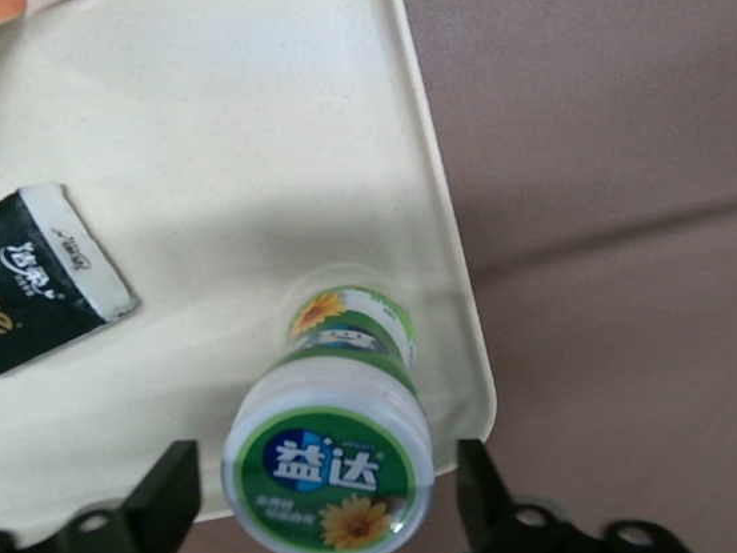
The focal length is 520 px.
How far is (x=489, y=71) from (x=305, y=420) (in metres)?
0.13

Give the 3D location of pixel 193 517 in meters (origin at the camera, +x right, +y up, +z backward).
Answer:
(-0.048, -0.066, -0.140)

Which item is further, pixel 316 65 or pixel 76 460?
pixel 76 460

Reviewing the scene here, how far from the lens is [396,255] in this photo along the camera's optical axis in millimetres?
195

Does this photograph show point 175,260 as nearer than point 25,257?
No

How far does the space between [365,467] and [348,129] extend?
114mm

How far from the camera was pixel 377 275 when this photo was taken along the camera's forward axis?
19.7 cm

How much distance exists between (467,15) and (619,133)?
6.7cm

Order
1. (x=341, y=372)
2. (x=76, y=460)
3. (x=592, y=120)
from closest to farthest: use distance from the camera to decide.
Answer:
(x=341, y=372) < (x=592, y=120) < (x=76, y=460)

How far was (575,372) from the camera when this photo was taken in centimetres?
20.8

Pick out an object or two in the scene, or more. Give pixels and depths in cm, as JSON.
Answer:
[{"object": "green gum", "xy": [328, 469], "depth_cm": 12.6}]

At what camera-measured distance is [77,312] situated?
179 millimetres

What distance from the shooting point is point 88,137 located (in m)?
0.19

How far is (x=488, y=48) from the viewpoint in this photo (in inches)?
6.83

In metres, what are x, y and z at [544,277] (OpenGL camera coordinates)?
(0.067, -0.001, -0.197)

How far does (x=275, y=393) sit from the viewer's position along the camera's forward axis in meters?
0.12

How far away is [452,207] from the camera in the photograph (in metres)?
0.19

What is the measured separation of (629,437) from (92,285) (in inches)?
8.71
